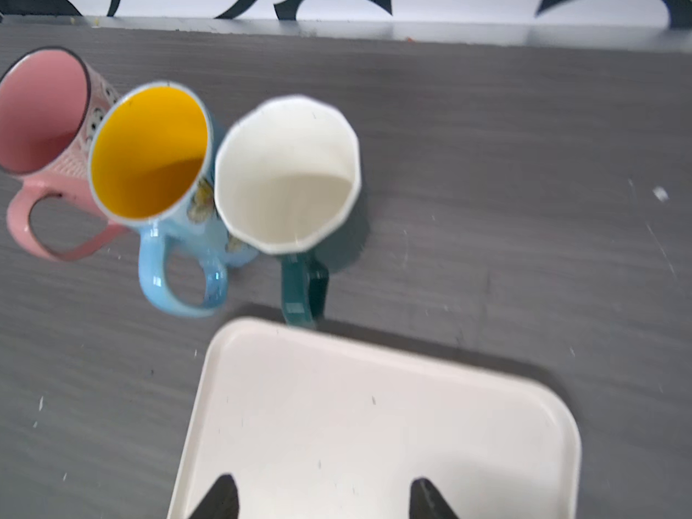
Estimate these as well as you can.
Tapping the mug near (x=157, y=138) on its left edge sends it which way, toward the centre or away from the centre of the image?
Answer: toward the centre
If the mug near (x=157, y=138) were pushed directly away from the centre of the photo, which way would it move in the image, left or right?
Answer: left
